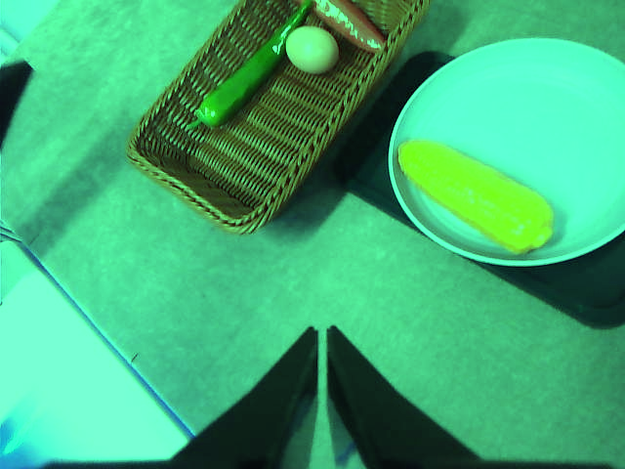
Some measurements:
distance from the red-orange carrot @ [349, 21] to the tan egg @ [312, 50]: 0.048 m.
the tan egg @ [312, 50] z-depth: 0.431 m.
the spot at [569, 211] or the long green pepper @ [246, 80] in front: The spot at [569, 211].
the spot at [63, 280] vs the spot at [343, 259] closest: The spot at [343, 259].
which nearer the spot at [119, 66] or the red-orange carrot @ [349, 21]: The red-orange carrot @ [349, 21].
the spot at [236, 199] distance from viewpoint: 0.439 m.
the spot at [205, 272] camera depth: 0.431 m.
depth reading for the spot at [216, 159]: 0.463 m.
